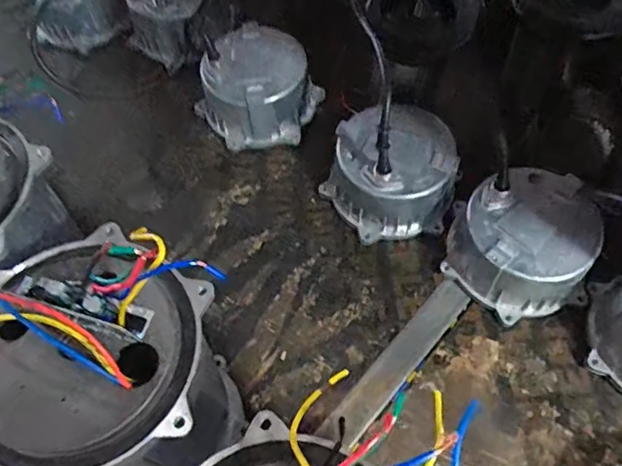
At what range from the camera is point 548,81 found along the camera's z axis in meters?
0.643

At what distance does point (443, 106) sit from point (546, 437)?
1.253ft

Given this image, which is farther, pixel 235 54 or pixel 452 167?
pixel 235 54

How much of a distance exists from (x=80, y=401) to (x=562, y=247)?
0.452 metres

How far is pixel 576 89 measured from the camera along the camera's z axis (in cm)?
63.7

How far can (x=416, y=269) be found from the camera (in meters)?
0.628

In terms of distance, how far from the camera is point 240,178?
2.277 ft

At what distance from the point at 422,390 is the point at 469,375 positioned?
5.0 cm

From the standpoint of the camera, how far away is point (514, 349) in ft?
1.876

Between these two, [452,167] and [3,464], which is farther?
[452,167]

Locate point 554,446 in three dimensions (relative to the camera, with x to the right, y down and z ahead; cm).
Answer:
(23.3, 20.4, 52.5)

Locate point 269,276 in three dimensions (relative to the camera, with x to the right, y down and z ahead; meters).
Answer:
(-0.047, 0.049, 0.626)

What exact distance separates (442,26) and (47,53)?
22.45 inches

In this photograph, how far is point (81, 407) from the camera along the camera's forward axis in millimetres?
320

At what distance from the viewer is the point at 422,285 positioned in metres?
0.616

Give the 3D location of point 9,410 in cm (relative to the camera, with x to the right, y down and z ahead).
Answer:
(-17.8, 10.5, 32.3)

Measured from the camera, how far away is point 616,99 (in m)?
0.622

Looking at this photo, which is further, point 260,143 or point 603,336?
point 260,143

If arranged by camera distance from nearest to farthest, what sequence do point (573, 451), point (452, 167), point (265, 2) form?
point (573, 451)
point (452, 167)
point (265, 2)

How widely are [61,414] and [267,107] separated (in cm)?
45.3

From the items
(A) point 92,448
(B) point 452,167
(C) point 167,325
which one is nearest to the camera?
(A) point 92,448

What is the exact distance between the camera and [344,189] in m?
0.634

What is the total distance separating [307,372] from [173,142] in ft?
1.165
